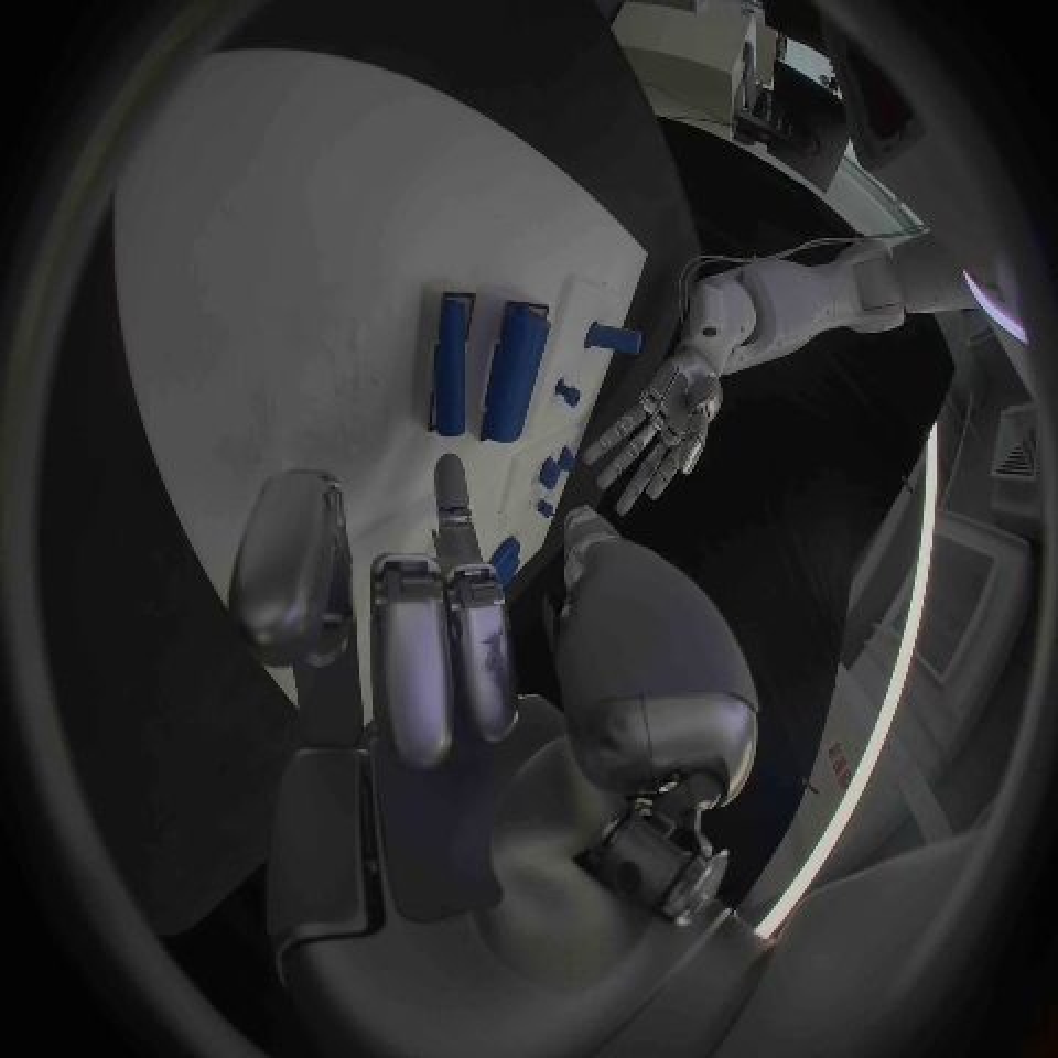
Input: Set the gripper width for the blue block seen at <516, 362>: how wide is it?
Output: It's about 0.026 m across.
